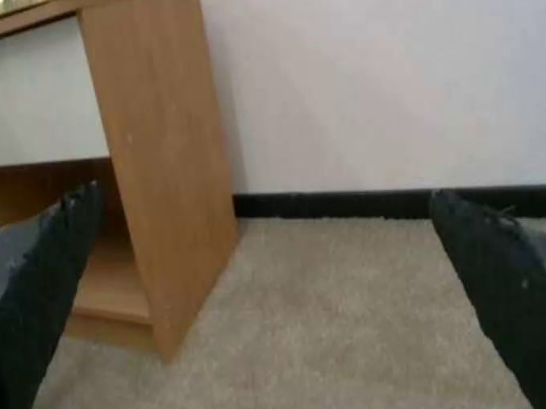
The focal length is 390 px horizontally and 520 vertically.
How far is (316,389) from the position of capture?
0.568 m

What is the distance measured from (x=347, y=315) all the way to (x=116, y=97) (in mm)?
447

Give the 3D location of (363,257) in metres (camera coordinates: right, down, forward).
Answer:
(0.171, 0.077, 0.782)

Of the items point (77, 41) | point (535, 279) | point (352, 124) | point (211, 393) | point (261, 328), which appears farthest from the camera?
point (352, 124)

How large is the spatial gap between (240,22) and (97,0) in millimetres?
359

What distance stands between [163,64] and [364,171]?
1.455 ft

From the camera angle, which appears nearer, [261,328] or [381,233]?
[261,328]

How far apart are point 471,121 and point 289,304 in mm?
412

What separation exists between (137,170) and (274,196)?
1.358 feet

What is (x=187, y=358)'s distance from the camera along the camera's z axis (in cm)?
64.9

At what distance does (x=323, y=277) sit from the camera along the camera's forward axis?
0.755 meters

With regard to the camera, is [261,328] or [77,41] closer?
[77,41]

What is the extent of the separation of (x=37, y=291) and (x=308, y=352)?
1.889 feet

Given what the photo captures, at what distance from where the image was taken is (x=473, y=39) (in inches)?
27.51

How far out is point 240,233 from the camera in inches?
36.74

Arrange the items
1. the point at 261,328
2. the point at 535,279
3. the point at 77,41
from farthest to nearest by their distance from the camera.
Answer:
the point at 261,328, the point at 77,41, the point at 535,279

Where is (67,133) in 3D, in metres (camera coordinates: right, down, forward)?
(-0.296, -0.077, 0.537)

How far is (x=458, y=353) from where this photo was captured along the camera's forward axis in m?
0.579

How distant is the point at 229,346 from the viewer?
657 mm

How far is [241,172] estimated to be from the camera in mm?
945

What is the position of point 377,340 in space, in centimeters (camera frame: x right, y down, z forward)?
(15.7, 15.5, 61.9)

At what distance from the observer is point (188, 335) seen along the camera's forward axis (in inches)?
27.28

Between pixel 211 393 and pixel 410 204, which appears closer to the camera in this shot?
pixel 211 393
